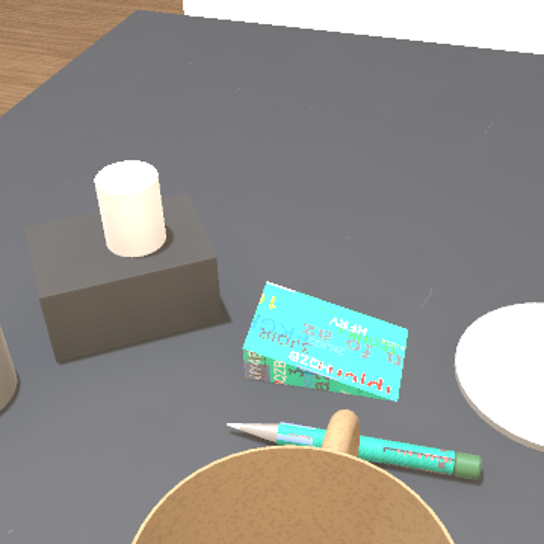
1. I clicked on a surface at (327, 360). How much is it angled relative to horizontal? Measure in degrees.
15
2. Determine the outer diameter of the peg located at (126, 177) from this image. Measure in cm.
3
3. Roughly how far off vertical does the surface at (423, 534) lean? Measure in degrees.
1
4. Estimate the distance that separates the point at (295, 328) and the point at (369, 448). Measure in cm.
8
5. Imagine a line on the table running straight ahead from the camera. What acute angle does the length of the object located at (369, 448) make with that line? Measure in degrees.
76
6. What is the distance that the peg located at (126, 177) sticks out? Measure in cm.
4
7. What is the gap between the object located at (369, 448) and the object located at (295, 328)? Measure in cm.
3
